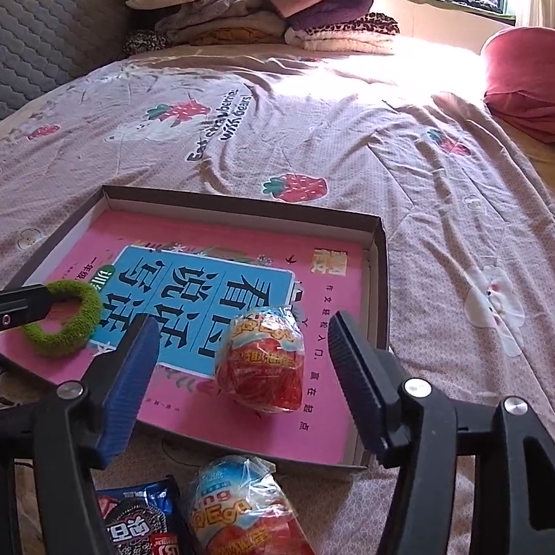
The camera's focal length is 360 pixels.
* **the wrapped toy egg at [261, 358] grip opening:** 52 millimetres
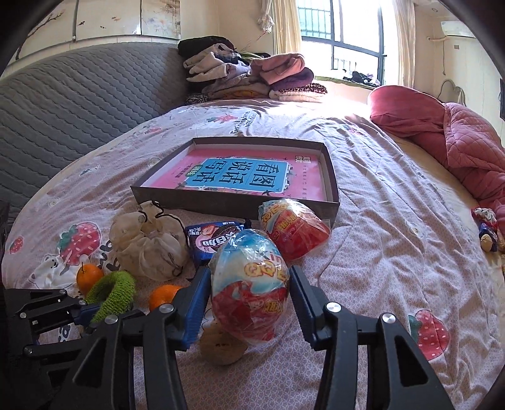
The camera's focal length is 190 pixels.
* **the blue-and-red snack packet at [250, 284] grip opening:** 43 millimetres
